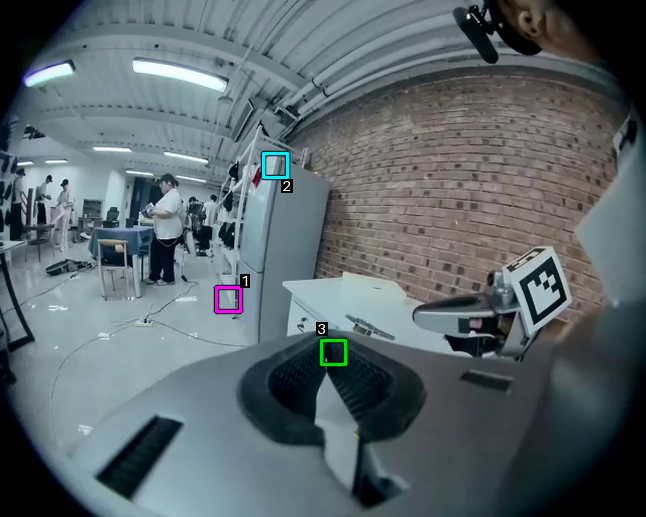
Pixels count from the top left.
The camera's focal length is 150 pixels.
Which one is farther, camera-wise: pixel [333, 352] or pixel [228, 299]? pixel [228, 299]
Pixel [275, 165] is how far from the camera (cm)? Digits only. 91.2
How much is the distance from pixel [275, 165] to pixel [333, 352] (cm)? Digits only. 113.4
